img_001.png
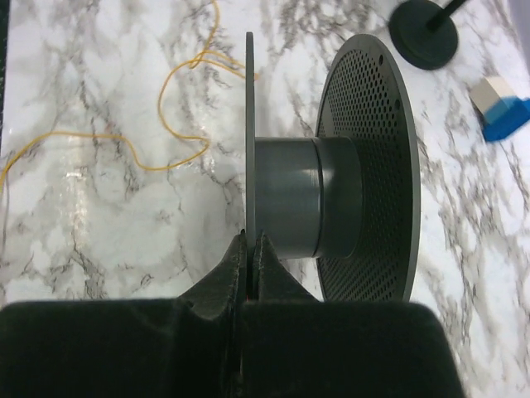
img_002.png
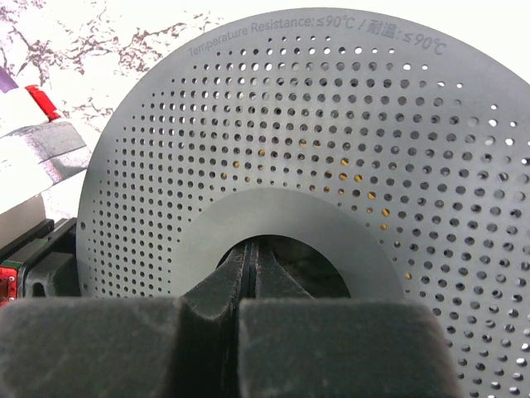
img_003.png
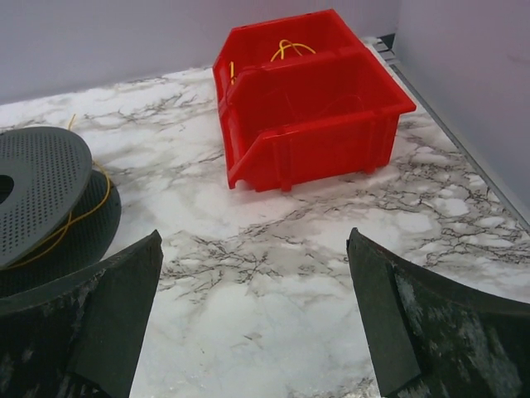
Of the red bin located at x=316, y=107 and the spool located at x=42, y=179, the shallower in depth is the spool.
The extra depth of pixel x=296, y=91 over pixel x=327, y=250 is 8 centimeters.
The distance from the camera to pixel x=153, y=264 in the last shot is 14 centimeters.
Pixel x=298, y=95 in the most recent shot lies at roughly 38 centimeters from the camera.
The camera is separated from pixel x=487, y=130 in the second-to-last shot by 10 centimeters.
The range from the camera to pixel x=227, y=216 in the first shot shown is 34 centimeters.
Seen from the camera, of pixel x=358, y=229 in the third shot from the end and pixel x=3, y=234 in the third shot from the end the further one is pixel x=3, y=234 in the third shot from the end.
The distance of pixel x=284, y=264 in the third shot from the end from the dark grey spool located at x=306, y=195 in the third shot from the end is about 17 centimeters.
